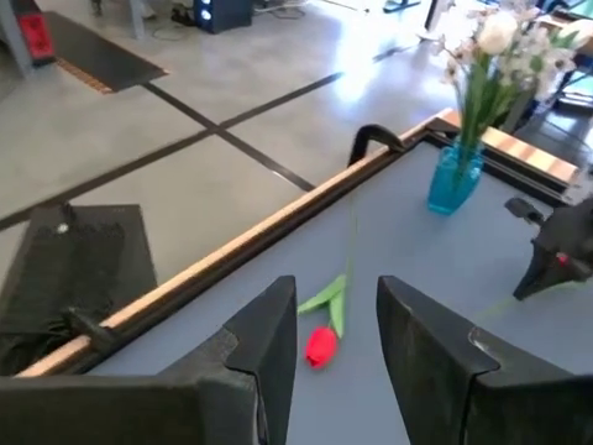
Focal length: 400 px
I'd like the distance from the camera to pixel (214,85). A rough figure will do. Tell me briefly. The camera is 2.6 m from pixel (214,85).
If you measured straight from pixel (21,56) to pixel (214,85) with a ruler, what would you get? A rough figure will do. Tell me briefly. Close to 1.1 m.
Which is the closer of the two, pixel (206,333) or pixel (136,59)? Tell me briefly. Pixel (206,333).
Guess how far pixel (21,56) is from the lens. A rough figure will do. Tell me briefly. The depth is 2.3 m.
